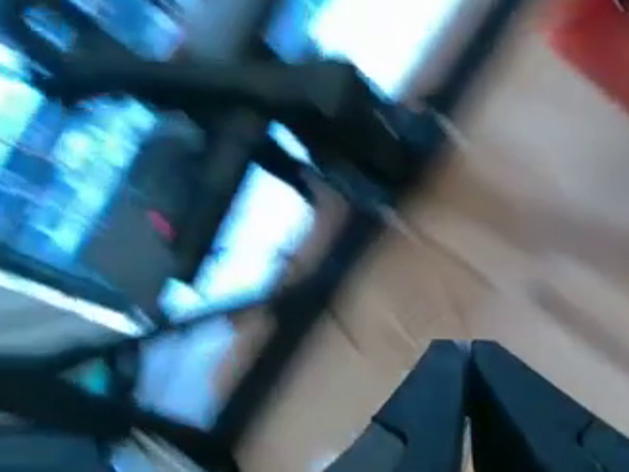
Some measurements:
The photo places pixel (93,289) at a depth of 3.7 meters.
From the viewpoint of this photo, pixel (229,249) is 0.9 meters away.
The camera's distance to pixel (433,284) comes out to 0.5 meters.
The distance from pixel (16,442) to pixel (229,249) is 2.8 meters.
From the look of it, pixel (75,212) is 3.6 meters from the camera.
